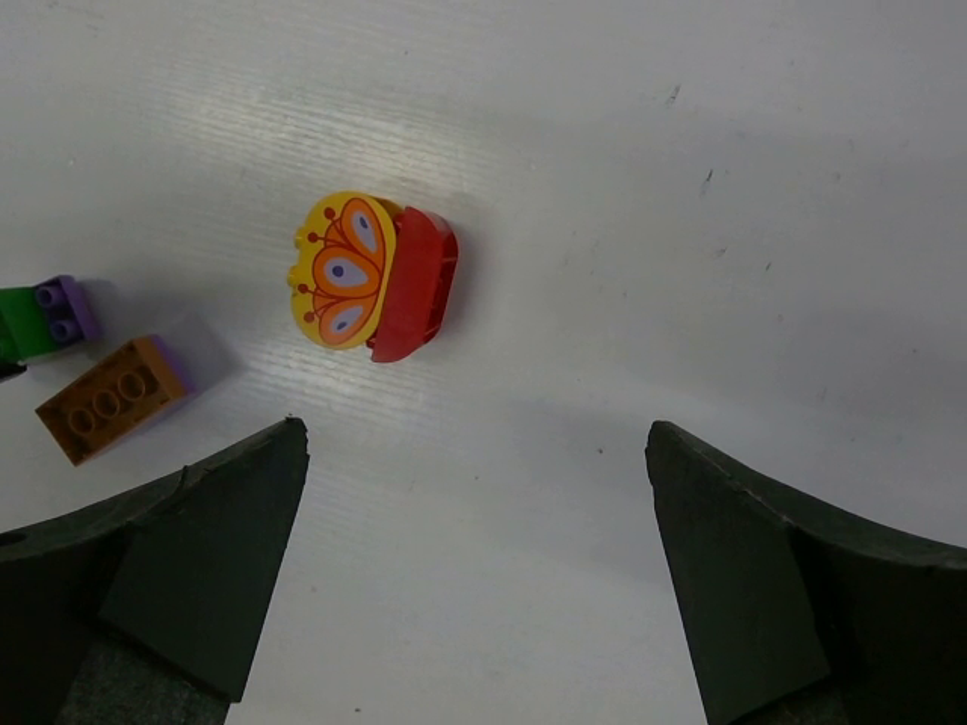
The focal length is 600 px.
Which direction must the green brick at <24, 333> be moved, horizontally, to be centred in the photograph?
Right

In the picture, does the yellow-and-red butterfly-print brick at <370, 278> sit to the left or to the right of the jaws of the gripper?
Left

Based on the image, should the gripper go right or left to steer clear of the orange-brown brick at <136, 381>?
Right

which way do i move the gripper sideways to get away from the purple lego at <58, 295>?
Right

